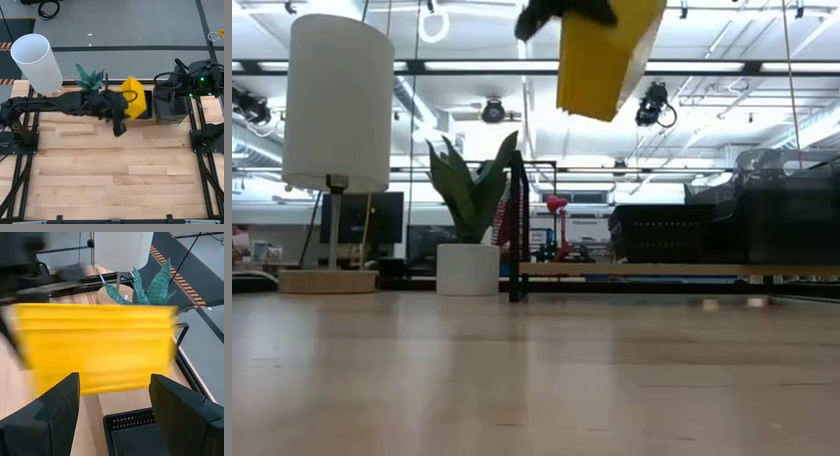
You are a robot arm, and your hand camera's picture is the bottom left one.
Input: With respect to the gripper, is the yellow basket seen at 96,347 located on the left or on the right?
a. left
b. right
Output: a.
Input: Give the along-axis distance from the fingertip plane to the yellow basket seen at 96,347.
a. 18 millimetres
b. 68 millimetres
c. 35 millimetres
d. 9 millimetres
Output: b.
